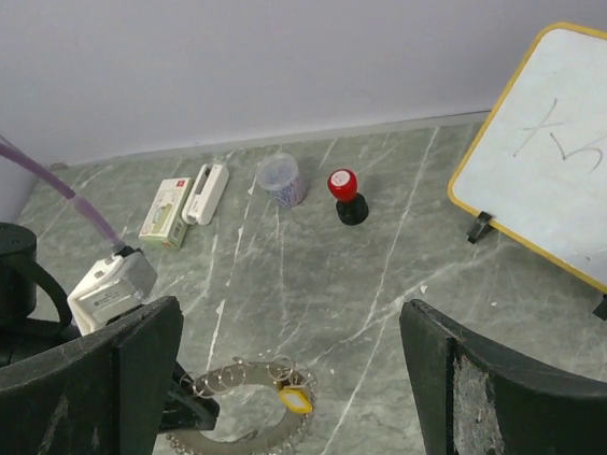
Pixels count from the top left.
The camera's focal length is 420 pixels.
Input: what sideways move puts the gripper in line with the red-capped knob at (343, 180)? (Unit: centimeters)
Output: 4.6 centimeters to the right
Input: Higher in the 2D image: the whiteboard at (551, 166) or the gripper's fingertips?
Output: The whiteboard at (551, 166)
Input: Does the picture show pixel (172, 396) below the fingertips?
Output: Yes
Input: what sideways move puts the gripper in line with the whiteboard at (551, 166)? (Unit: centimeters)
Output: 25.7 centimeters to the right
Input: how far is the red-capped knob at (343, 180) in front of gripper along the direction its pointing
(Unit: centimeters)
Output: Approx. 31.2 centimeters
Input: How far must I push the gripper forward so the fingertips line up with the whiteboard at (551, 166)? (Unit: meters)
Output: Approx. 0.269 meters
